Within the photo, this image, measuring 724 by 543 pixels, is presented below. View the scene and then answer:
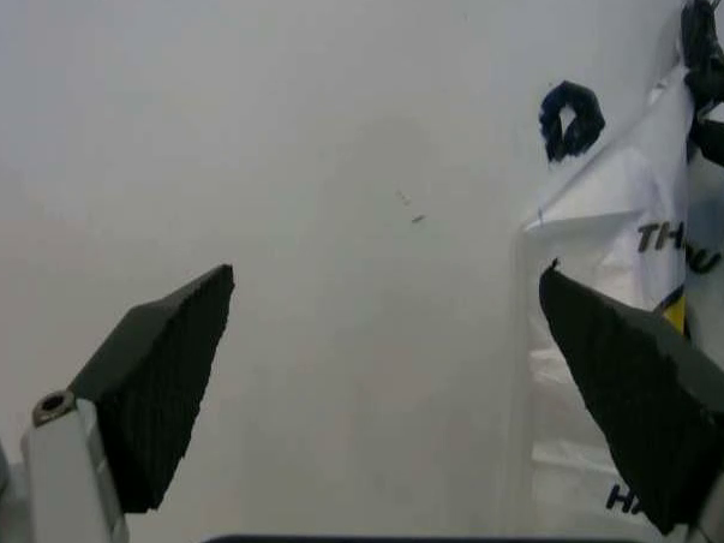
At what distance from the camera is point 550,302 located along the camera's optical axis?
0.116 metres

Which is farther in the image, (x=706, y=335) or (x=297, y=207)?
(x=706, y=335)

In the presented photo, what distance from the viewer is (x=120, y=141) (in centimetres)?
31.0

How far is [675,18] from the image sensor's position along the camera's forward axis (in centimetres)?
36.1

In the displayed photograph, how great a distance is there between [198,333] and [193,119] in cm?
25.8

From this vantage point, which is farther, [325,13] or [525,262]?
[525,262]

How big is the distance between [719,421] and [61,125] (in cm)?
39.7

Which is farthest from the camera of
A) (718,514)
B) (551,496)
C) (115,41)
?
(551,496)

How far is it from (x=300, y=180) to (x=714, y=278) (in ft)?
1.312

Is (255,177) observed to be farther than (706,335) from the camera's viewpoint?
No

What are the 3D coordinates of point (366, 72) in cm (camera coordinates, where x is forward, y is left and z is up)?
(33.1, -0.5, 12.6)

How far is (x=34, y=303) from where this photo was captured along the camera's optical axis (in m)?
0.316

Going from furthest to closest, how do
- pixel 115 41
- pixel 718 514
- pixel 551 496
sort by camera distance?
pixel 551 496 > pixel 115 41 > pixel 718 514

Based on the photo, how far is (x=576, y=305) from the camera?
105mm

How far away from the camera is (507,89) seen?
1.146 feet

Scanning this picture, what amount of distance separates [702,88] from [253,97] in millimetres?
378

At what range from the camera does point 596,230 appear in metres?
0.344

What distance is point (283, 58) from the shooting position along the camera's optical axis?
0.320 m

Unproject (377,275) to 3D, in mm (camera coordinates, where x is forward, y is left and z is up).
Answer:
(353, -15, -3)

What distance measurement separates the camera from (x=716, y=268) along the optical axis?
14.89 inches

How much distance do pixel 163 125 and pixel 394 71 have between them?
0.194 meters

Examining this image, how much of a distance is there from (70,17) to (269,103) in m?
0.157

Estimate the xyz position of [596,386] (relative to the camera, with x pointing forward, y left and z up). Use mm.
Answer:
(98, -59, -22)
